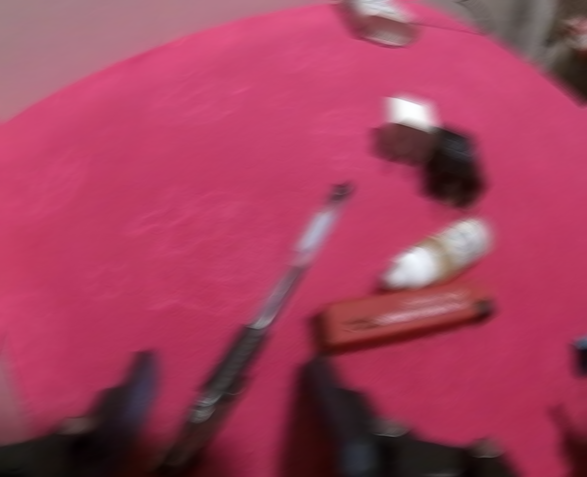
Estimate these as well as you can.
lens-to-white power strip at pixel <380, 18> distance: 11 in
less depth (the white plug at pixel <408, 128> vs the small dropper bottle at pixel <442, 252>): the small dropper bottle
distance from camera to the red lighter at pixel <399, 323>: 5 in
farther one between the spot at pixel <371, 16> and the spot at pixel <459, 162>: the spot at pixel <371, 16>
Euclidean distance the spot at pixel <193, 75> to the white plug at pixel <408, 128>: 6 in
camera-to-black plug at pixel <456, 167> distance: 7 in
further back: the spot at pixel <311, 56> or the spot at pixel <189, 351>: the spot at pixel <311, 56>
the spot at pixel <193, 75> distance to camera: 9 in
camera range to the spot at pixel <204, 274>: 6 in
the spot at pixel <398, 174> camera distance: 7 in
